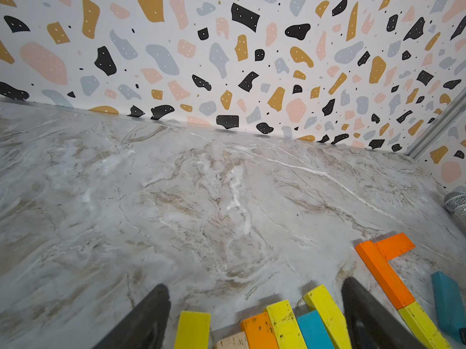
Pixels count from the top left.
Which way is the blue block seen at (450, 310), left or right of the gripper jaws?
=> Right.
In the tool frame, what is the left/right and up/down move toward the deep-yellow block seen at (289, 337), in inches?
=> 1.7 inches to the right / 5.4 inches down.
Left of the end effector or right of it, where's the yellow block seen at (318, 298)?
=> Right.
